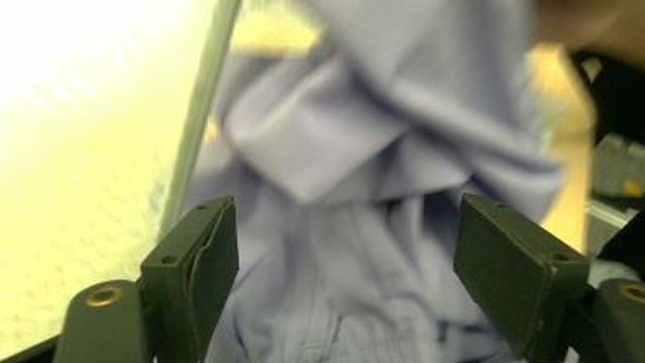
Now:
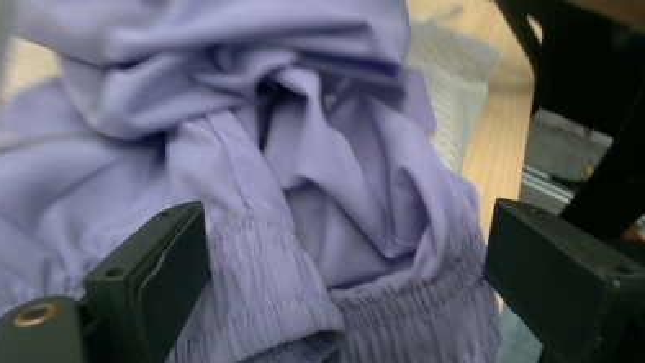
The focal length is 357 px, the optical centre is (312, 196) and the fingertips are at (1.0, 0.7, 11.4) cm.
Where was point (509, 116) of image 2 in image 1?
[571, 166]
